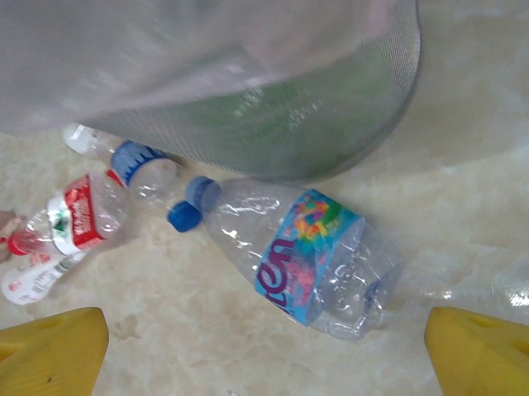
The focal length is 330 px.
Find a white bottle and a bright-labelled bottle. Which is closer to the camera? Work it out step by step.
White bottle: pixel (26, 284), depth ≈ 41.5 cm
Bright-labelled bottle: pixel (311, 255), depth ≈ 22.0 cm
Compare the depths: 22.0 < 41.5
Closer: bright-labelled bottle
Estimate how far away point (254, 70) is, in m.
0.11
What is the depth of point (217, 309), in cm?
31.4
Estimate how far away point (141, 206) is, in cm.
35.4
